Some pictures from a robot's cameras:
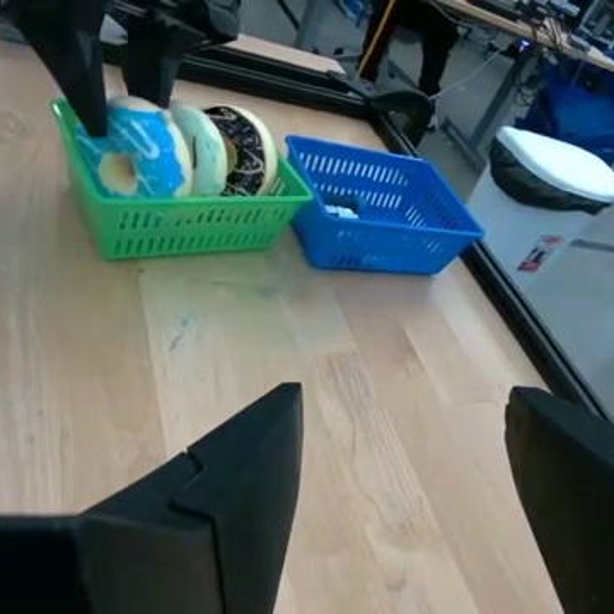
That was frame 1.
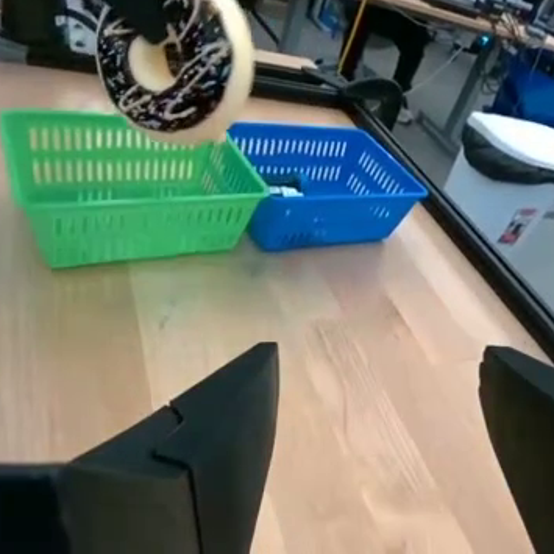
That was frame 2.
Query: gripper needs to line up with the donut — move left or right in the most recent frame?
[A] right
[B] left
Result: B
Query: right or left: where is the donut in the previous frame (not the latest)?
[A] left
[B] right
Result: A
